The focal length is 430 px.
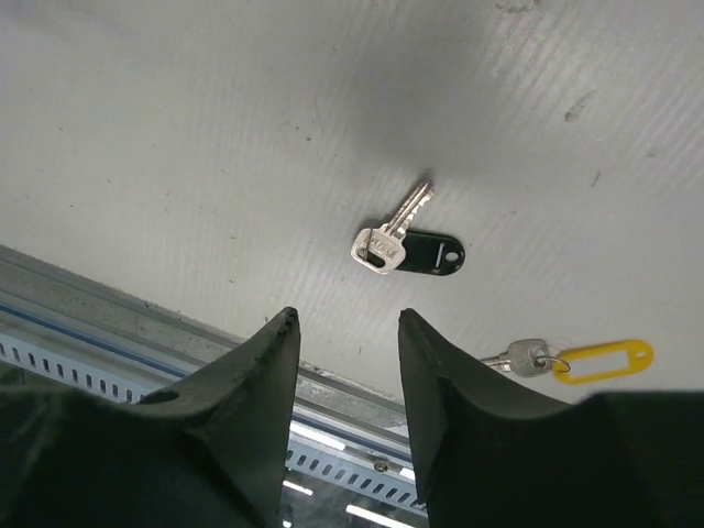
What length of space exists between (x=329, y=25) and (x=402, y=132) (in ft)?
0.159

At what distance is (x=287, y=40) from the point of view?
0.163m

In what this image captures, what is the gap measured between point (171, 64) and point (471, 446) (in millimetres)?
184

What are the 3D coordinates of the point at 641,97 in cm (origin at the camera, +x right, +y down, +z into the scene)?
(10.5, -6.2, 15.4)

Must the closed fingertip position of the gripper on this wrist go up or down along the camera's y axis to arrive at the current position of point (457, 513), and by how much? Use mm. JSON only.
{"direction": "down", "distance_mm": 26}

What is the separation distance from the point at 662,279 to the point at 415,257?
11.3 centimetres

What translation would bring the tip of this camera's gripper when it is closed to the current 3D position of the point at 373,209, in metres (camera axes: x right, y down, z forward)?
(0.011, -0.044, 0.048)

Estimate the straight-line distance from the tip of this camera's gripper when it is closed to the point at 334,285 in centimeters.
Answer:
7.9

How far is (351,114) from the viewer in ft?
0.575

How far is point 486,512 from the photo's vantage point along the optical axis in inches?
2.41

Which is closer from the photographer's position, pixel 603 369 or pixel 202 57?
pixel 202 57

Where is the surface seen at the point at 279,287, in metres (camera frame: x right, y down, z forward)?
(-0.040, 0.011, 0.235)

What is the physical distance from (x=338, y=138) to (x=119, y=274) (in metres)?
0.159

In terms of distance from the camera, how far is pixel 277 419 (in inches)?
3.98

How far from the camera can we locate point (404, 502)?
13.53 inches

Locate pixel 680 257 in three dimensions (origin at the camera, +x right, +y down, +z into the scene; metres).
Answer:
(0.143, -0.004, 0.186)

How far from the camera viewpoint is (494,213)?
0.621 feet

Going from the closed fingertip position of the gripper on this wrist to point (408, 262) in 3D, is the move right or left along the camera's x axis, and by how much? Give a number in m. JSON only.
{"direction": "right", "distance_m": 0.028}

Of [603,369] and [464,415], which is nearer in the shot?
[464,415]

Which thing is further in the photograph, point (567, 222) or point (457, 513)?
point (567, 222)

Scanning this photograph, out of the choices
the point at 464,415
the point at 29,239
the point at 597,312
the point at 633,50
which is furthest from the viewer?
the point at 29,239

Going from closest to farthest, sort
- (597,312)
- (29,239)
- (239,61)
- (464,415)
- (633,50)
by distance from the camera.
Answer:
(464,415), (633,50), (239,61), (597,312), (29,239)

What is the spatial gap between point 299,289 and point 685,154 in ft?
0.593

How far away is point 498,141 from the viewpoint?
17.2 cm

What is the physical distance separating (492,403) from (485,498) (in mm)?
15

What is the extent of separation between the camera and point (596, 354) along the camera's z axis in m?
0.223

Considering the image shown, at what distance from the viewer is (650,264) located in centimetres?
19.0
